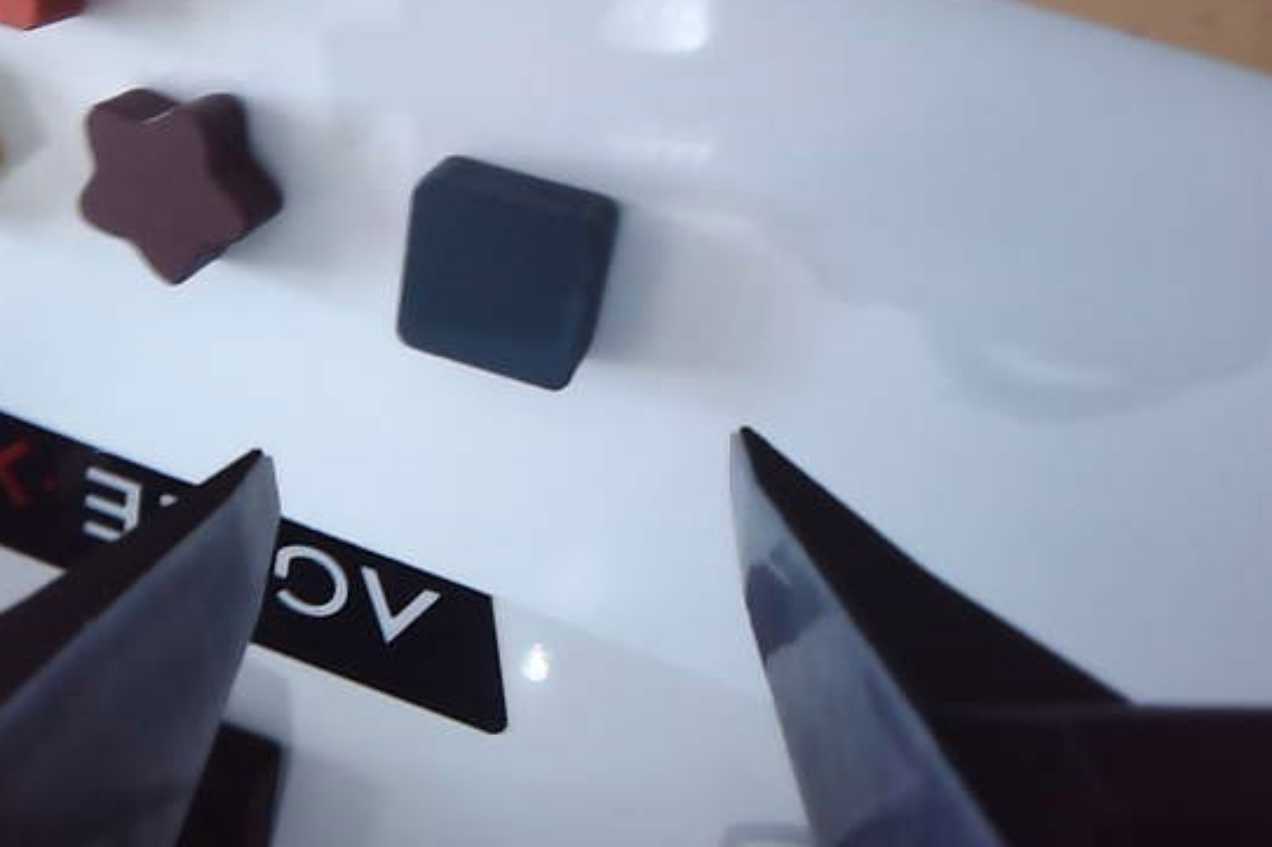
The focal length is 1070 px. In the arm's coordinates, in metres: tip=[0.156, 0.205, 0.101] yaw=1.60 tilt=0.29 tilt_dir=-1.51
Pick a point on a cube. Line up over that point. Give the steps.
Cube: pixel (503, 270)
Going straight down, the gripper lands at: (584, 333)
Error right in the image ≈ -0.015 m
Error up in the image ≈ 0.008 m
Image right, in the arm's axes = (cos(yaw), sin(yaw)) = (cos(1.60), sin(1.60)) = (-0.029, 1.000)
Image up, in the arm's axes = (-sin(yaw), cos(yaw)) = (-1.000, -0.029)
Move = error right × image right + error up × image up = -0.015 × (-0.029, 1.000) + 0.008 × (-1.000, -0.029) = (-0.008, -0.015) m
New position = tip + move = (0.156, 0.205) + (-0.008, -0.015) = (0.148, 0.190) m
Distance to move = √((-0.008)² + (-0.015)²) = 0.017 m
Already lined up (within 0.02 m)? 0.017 < 0.02, so yes
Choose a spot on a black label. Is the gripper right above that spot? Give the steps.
Black label: pixel (409, 651)
Going straight down, the gripper lands at: (584, 333)
Error right in the image ≈ -0.052 m
Error up in the image ≈ -0.138 m
Image right, in the arm's axes = (cos(yaw), sin(yaw)) = (cos(1.60), sin(1.60)) = (-0.029, 1.000)
Image up, in the arm's axes = (-sin(yaw), cos(yaw)) = (-1.000, -0.029)
Move = error right × image right + error up × image up = -0.052 × (-0.029, 1.000) + (-0.138) × (-1.000, -0.029) = (0.140, -0.048) m
New position = tip + move = (0.156, 0.205) + (0.140, -0.048) = (0.296, 0.157) m
Distance to move = √(0.140² + (-0.048)²) = 0.148 m
Lined up (within 0.02 m)? 0.148 ≥ 0.02, so no
